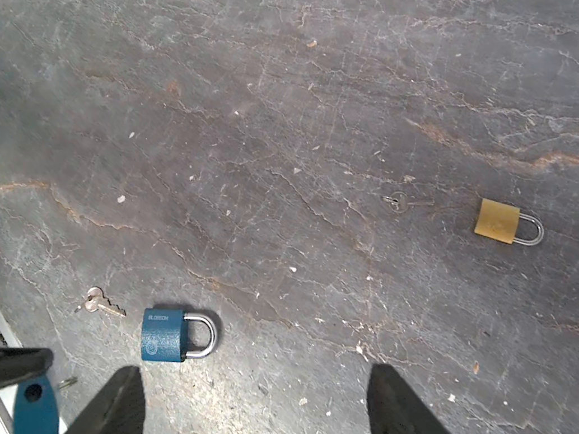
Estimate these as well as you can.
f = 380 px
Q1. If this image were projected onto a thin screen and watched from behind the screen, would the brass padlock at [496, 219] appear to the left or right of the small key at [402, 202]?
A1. left

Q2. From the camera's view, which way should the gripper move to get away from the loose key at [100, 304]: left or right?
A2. right

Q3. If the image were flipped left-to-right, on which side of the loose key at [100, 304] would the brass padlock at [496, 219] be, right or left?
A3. left

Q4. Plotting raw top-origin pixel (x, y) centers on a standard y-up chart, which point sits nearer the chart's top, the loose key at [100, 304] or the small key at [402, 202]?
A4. the loose key

